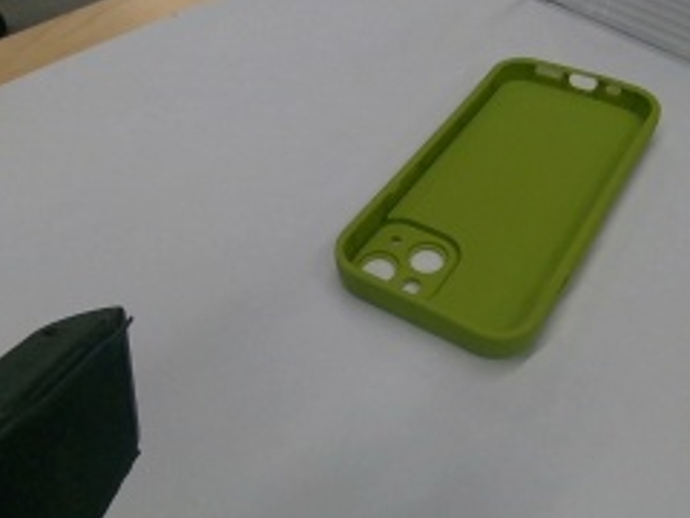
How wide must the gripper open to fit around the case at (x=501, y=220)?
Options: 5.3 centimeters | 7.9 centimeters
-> 7.9 centimeters
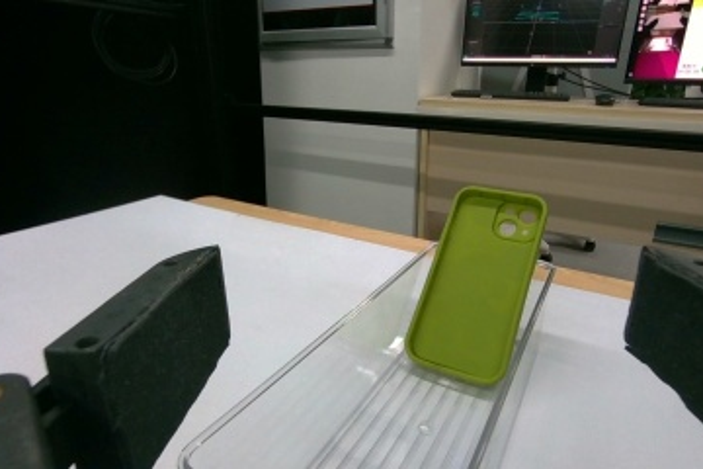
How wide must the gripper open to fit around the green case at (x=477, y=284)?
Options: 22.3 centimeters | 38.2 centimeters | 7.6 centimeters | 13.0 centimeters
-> 7.6 centimeters
